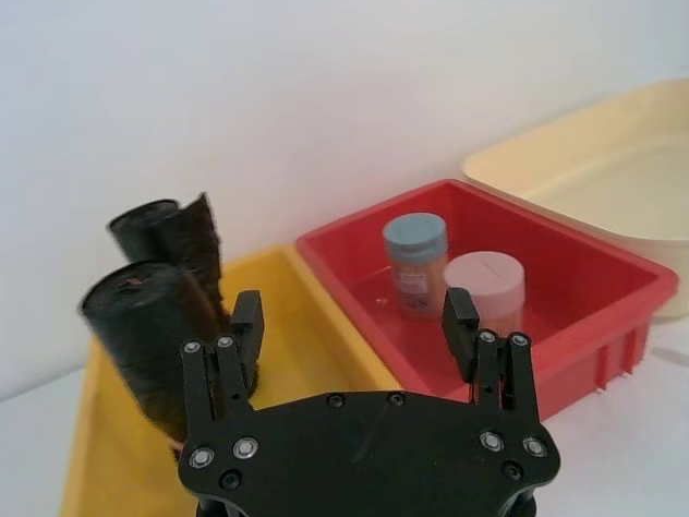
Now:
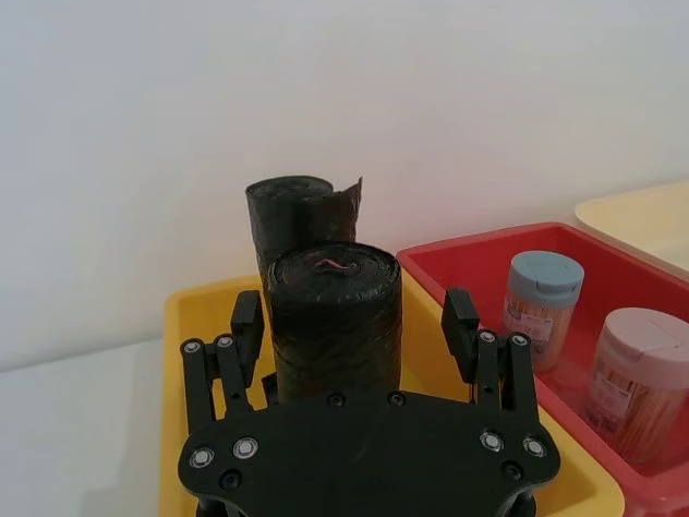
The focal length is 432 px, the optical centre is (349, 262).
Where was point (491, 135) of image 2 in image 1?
[372, 111]
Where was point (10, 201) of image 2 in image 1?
out of view
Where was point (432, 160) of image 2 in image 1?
[321, 147]
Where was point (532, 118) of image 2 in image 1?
[409, 86]
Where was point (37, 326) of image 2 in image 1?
[2, 368]
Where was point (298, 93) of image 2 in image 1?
[173, 117]
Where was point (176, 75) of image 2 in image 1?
[55, 128]
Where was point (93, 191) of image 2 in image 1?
[14, 243]
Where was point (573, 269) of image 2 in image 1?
[436, 226]
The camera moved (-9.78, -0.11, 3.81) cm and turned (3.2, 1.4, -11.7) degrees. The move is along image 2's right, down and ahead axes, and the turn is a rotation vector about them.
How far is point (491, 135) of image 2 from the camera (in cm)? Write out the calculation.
Same point in image 1: (372, 111)
Lens distortion: small
With the camera's turn undone = (372, 111) rotated by (-3.2, -1.4, 11.7) degrees = (388, 144)
Shift in x = 388 - 491 = -103 px
Pixels from centre = 388 - 349 = 39 px
Depth = (focal length * move right - pixels from centre * move ahead) / shift = (432 * (-9.78) - 39 * 3.81) / (-103) = (-4224.96 - 148.59) / (-103) = -4373.55 / (-103) = 42.5 cm
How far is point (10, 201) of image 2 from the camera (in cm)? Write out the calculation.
Same point in image 1: out of view, so can't triangulate
Depth: about 31.9 cm
